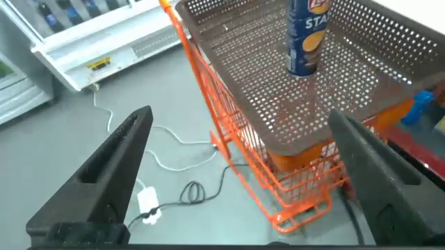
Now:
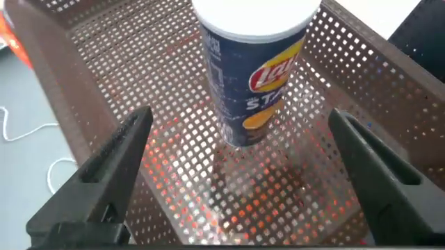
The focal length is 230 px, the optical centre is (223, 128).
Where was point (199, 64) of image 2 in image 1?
[274, 41]
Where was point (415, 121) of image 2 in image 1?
[419, 56]
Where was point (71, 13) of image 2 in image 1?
[200, 17]
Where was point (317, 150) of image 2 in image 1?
[351, 81]
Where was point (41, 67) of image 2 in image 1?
[192, 31]
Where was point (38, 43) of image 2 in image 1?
[189, 24]
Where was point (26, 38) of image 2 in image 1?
[184, 21]
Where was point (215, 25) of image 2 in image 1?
out of view
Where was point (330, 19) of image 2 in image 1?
[359, 7]
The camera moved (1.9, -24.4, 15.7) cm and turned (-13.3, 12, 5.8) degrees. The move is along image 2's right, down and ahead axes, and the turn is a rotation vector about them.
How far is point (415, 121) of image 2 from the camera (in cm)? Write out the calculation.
Same point in image 1: (419, 56)
Lens distortion: small
With the camera's turn undone = (419, 56) rotated by (13.3, -12, -5.8) degrees = (353, -10)
Shift in y = -10 - 121 = -131 px
Pixels from centre = -10 - 128 = -138 px
Depth = (focal length × move down - pixels from centre × move ahead) / shift = (230 × (-24.4) - (-138) × 15.7) / (-131) = (-5612 - (-2166.6)) / (-131) = -3445.4 / (-131) = 26.3 cm
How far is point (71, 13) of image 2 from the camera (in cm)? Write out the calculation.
Same point in image 1: (200, 17)
Lens distortion: small
With the camera's turn undone = (200, 17) rotated by (13.3, -12, -5.8) degrees = (124, -61)
Shift in y = -61 - 13 = -74 px
Pixels from centre = -61 - 128 = -189 px
Depth = (focal length × move down - pixels from centre × move ahead) / shift = (230 × (-24.4) - (-189) × 15.7) / (-74) = (-5612 - (-2967.3)) / (-74) = -2644.7 / (-74) = 35.7 cm
